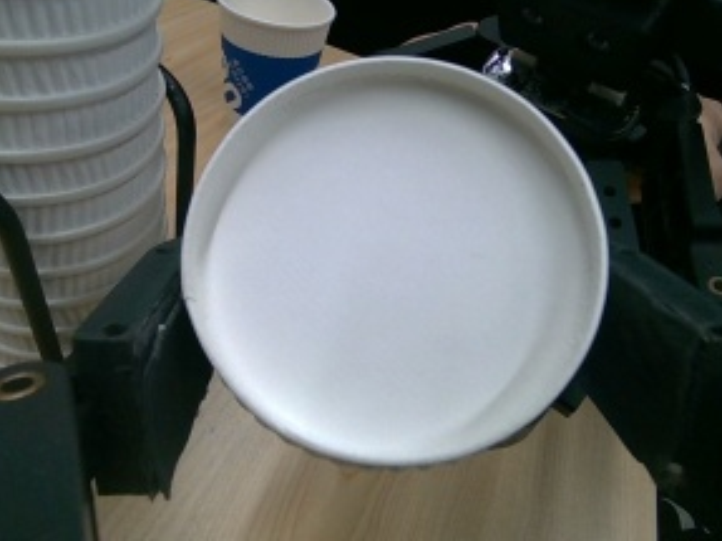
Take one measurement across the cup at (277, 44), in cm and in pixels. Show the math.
Physical size ≈ 7.0 cm
Endpoints: (223, 48), (326, 41)
Size in the image = √((326 - 223)² + (48 - 41)²) = 103 px
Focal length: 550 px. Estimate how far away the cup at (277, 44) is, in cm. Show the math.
Distance from the camera = focal length · physical size / size in the image = 550 · 7.0 / 103 = 37.4 cm
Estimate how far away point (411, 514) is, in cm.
22.3
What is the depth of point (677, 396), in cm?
6.9
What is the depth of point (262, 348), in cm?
7.6
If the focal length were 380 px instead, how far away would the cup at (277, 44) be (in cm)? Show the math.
Distance from the camera = focal length · physical size / size in the image = 380 · 7.0 / 103 = 25.8 cm
